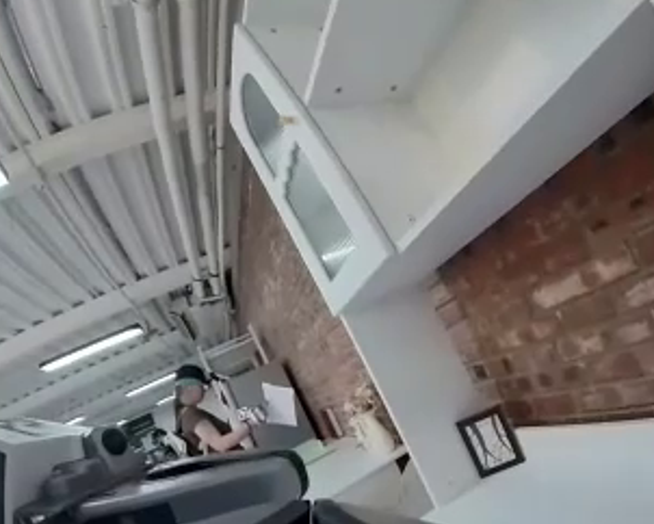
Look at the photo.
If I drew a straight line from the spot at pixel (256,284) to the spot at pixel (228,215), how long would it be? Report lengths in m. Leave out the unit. 0.64
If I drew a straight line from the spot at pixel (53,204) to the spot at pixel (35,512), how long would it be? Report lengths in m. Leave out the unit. 2.55
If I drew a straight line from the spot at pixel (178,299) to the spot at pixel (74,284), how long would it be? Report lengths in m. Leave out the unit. 1.25
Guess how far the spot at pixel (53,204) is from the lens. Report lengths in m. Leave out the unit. 1.89
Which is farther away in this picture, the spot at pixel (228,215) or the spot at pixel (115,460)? spot at pixel (228,215)
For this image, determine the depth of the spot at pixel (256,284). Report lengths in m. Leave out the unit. 2.78
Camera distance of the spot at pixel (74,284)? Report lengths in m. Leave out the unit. 2.69
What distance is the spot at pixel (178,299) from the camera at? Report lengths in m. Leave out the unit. 3.73
